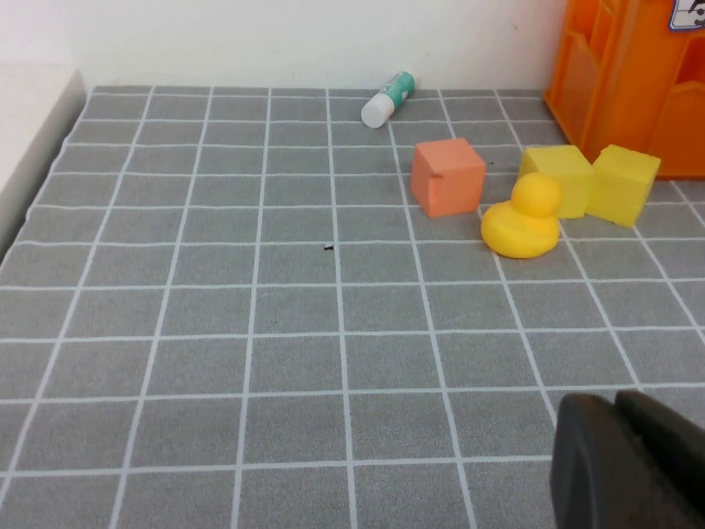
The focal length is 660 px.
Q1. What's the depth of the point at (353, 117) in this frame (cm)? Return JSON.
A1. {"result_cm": 54.6}

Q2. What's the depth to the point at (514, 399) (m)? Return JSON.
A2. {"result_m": 0.324}

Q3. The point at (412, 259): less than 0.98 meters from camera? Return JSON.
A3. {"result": true}

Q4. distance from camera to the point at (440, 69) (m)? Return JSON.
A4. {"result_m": 0.580}

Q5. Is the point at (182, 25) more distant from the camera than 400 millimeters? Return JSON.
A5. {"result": true}

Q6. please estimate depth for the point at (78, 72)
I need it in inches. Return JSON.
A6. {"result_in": 22.5}

